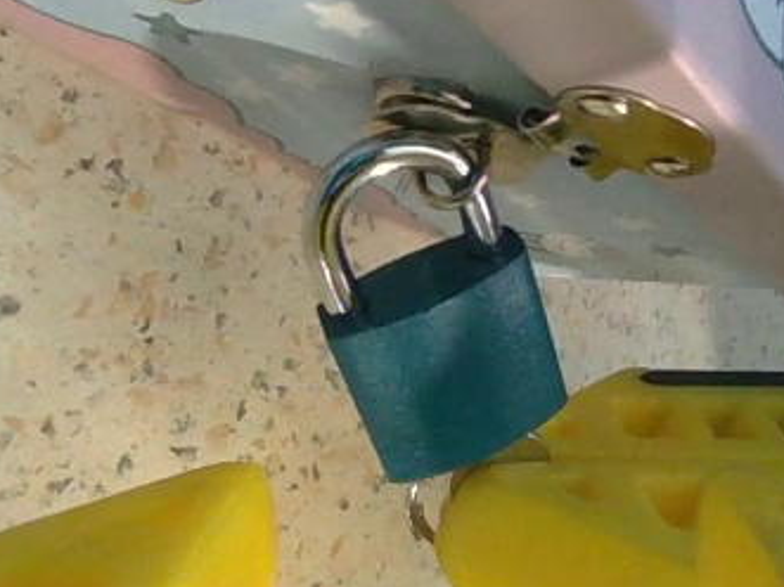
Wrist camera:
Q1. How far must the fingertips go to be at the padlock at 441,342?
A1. around 19 millimeters

